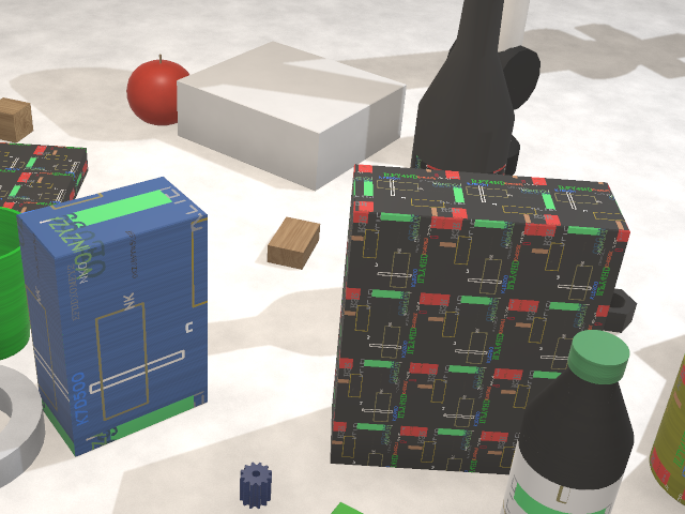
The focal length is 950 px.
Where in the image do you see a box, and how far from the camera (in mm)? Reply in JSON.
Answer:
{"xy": [290, 112], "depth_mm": 996}

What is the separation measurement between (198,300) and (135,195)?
0.08 m

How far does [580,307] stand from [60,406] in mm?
353

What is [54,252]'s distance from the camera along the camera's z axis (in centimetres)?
57.2

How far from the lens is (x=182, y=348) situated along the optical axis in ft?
2.19

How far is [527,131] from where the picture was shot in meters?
1.17

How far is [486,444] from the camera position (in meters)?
0.66

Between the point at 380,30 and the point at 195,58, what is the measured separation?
304 millimetres

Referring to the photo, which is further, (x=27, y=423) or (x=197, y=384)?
(x=197, y=384)

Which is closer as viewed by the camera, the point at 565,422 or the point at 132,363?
the point at 565,422

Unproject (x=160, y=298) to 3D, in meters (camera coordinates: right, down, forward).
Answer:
(-0.122, 0.027, 0.634)

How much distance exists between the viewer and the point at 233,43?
4.392ft

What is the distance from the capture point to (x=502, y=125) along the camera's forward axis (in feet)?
2.36

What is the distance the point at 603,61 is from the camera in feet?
4.56

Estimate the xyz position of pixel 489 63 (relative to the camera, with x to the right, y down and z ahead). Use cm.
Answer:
(10.9, -14.4, 70.5)

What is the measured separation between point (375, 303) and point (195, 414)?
0.622 feet

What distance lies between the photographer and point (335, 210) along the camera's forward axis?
968 millimetres

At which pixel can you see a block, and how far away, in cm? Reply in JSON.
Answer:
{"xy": [15, 120], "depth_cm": 102.6}

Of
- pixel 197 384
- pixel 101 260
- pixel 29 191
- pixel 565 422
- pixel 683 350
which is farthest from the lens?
pixel 29 191
